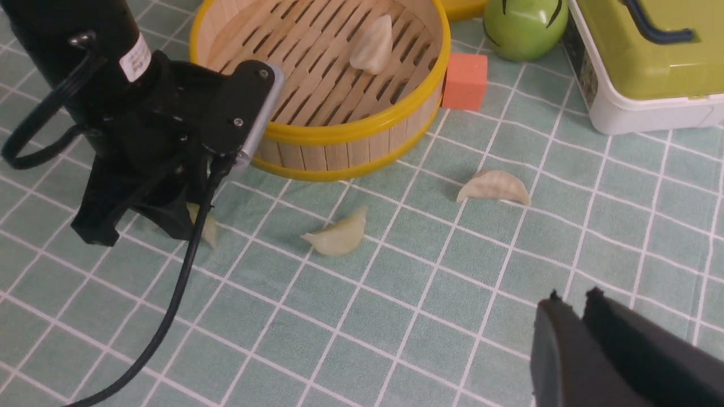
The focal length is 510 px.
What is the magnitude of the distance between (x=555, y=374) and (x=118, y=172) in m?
0.293

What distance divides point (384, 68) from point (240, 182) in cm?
16.6

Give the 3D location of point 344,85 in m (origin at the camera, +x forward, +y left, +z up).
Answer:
(0.460, 0.026, 0.114)

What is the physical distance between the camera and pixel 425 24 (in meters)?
0.475

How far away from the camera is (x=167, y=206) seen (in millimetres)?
330

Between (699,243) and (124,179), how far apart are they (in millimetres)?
424

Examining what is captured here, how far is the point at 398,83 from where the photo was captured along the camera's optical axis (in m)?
0.462

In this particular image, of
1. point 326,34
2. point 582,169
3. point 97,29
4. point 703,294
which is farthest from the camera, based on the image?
point 326,34

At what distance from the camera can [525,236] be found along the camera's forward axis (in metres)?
0.415

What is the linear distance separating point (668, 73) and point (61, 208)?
1.643 feet

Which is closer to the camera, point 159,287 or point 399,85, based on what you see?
point 159,287

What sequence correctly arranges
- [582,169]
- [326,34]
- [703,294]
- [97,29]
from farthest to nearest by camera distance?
[326,34] → [582,169] → [703,294] → [97,29]

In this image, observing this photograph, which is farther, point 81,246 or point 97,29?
point 81,246

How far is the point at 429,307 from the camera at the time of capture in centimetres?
38.6

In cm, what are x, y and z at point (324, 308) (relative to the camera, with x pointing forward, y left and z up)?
(38.6, 3.6, -7.2)

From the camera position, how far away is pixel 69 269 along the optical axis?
405 millimetres

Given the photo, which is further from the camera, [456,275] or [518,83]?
[518,83]

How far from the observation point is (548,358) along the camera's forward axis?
90 mm

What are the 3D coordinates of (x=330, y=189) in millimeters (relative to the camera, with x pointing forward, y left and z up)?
(437, 36, 20)

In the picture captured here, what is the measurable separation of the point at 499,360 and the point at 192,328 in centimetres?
22.5

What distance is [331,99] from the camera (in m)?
0.454

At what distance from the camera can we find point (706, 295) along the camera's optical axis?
389mm

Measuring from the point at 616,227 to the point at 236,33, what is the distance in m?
0.374
